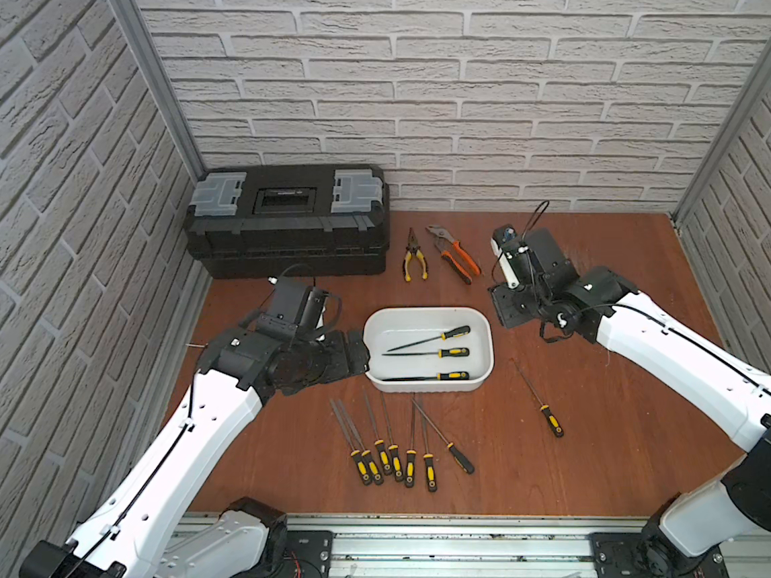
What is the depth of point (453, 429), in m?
0.888
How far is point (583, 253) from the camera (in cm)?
115.8
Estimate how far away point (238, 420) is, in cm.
48.7
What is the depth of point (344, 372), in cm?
67.1
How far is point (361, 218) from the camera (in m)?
0.979
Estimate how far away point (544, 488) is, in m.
0.827
